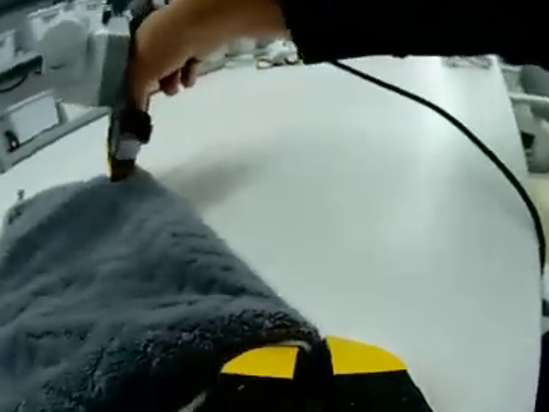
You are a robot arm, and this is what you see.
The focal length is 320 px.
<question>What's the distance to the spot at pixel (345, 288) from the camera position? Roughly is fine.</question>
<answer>6 inches</answer>
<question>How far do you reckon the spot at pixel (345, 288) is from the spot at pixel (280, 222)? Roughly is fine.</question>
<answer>3 inches</answer>
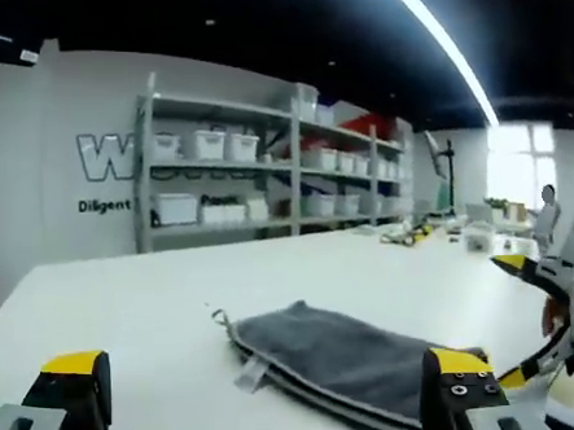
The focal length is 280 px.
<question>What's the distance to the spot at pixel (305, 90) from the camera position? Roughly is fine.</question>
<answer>117 inches</answer>
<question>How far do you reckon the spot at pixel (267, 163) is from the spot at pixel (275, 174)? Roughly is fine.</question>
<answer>31 inches</answer>
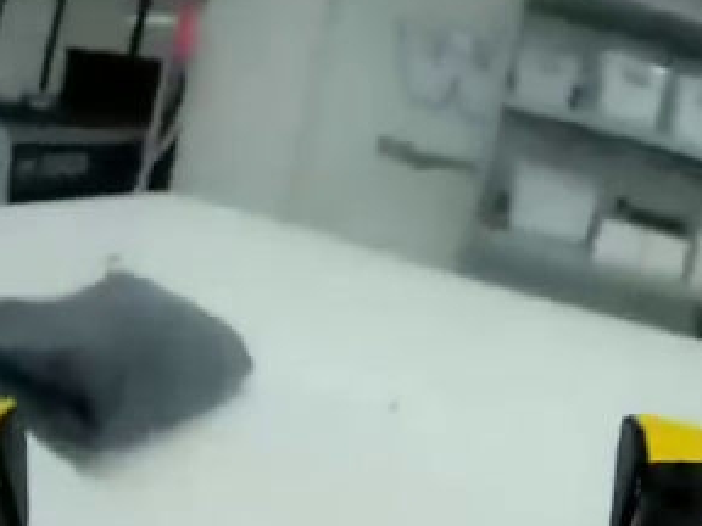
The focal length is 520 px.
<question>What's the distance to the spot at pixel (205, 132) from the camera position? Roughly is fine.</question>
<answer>106 inches</answer>
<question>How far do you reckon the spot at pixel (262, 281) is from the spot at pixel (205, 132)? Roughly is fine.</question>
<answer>86 inches</answer>
